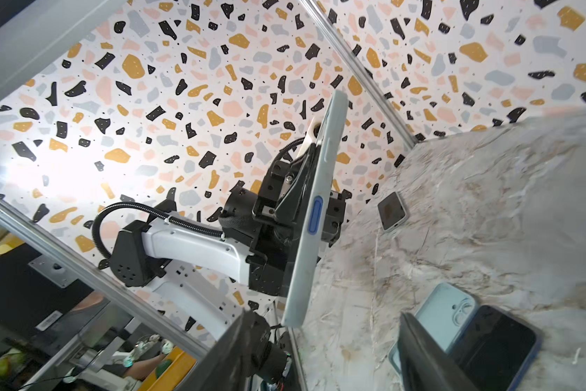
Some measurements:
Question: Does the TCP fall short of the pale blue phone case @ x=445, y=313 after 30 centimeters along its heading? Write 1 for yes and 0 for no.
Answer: 0

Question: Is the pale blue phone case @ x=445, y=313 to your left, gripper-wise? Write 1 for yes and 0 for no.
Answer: 0

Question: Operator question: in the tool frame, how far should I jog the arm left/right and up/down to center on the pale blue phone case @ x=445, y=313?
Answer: right by 18.8 centimeters and down by 23.2 centimeters

